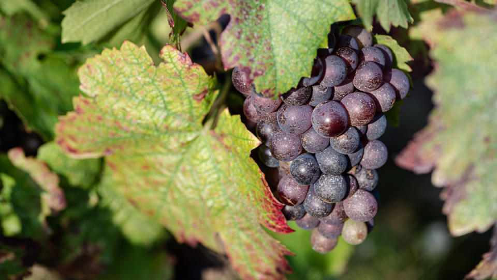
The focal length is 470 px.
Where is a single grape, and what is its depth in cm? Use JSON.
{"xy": [330, 119], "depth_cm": 19.6}
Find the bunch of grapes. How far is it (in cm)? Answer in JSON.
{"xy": [330, 136], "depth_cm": 19.9}
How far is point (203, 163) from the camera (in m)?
0.25
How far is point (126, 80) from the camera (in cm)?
23.5
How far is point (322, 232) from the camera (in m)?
0.23
